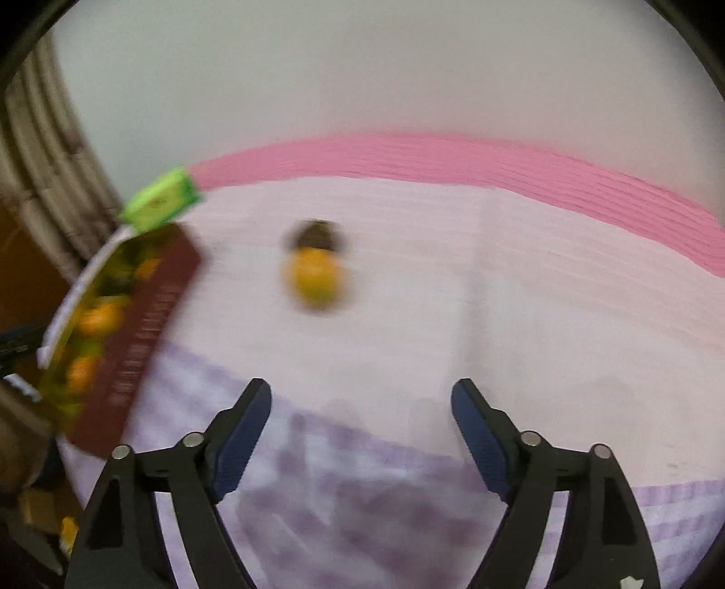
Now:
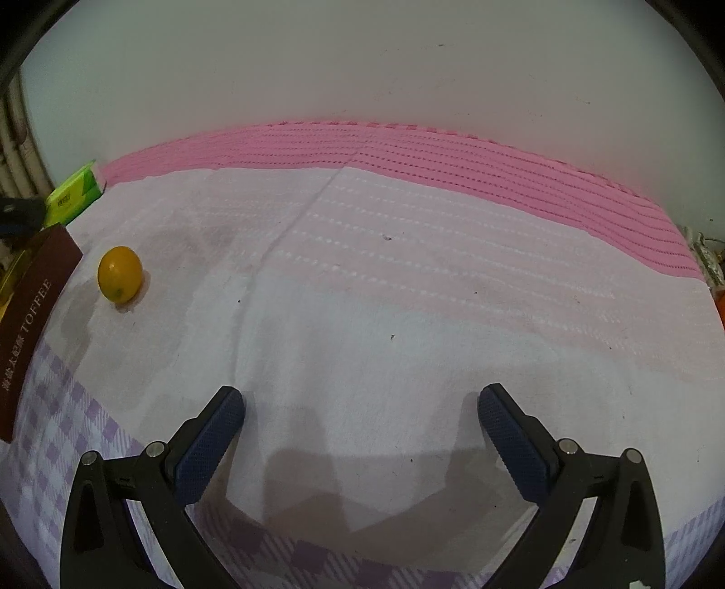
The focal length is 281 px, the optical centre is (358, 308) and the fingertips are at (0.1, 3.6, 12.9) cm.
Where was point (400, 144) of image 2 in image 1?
[522, 165]
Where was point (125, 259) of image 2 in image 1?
[325, 258]
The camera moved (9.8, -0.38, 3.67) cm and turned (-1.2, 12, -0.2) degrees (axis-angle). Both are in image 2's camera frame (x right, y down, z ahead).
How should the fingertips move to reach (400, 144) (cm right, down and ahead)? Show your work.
In image 1: (522, 165)
Lens distortion: too large to triangulate
Estimated depth ~ 26.3 cm
Right of the camera ~ 4.5 cm
Down from the camera ~ -17.7 cm
From the fingertips = (right, down, depth) - fingertips = (4.5, -17.7, 26.3) - (0.1, 3.6, 12.9) = (4.4, -21.3, 13.4) cm
Between the fingers? no
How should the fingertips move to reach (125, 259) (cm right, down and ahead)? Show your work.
In image 1: (325, 258)
Lens distortion: too large to triangulate
Estimated depth ~ 13.5 cm
Right of the camera ~ -15.4 cm
Down from the camera ~ -3.3 cm
From the fingertips = (right, down, depth) - fingertips = (-15.4, -3.3, 13.5) - (0.1, 3.6, 12.9) = (-15.5, -6.9, 0.6) cm
Between the fingers? no
